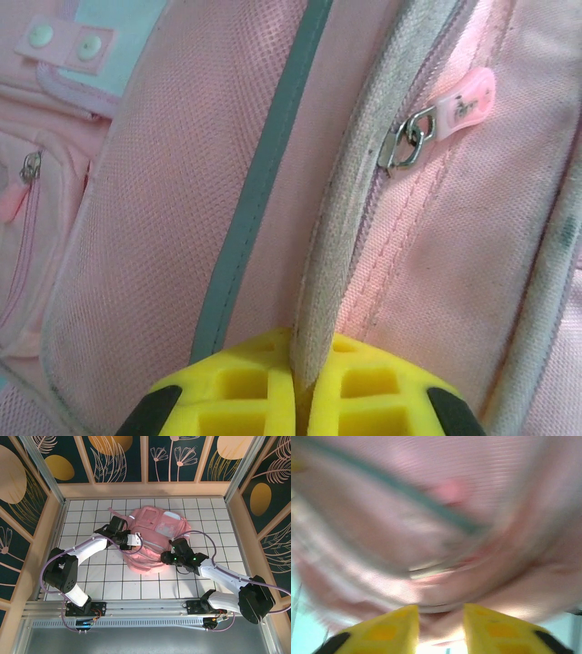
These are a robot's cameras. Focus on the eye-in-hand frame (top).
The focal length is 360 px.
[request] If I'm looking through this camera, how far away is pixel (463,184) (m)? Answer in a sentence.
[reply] Pixel (463,184) appears at a camera distance of 0.130 m.
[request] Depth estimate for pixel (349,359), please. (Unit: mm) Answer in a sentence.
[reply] From the viewpoint of this photo, pixel (349,359) is 75 mm away.
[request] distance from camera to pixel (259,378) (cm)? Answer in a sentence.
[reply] Pixel (259,378) lies at roughly 7.2 cm from the camera.
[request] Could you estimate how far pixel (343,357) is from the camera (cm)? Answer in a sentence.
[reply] From the lens, pixel (343,357) is about 7.6 cm away.
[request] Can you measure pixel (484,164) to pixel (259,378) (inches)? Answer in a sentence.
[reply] In the real scene, pixel (484,164) and pixel (259,378) are separated by 4.4 in, point to point.
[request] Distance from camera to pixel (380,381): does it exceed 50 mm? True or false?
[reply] true
